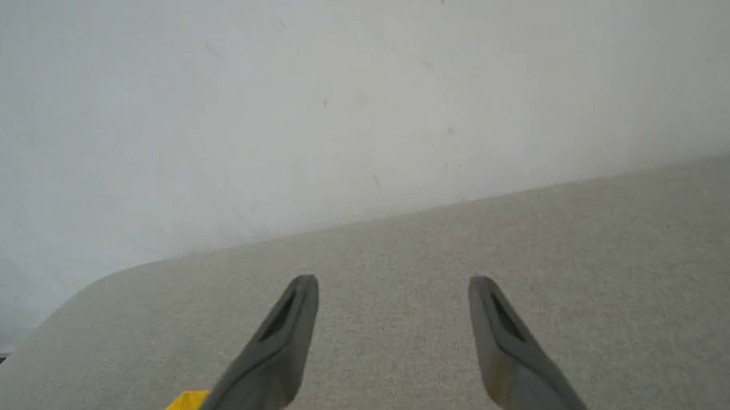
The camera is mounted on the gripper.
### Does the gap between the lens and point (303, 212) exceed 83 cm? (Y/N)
N

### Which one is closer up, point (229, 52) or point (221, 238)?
Point (229, 52)

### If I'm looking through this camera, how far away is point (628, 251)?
Approx. 26.9 cm

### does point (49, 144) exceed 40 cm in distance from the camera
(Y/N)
Y

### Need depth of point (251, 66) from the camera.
Approx. 56.2 cm

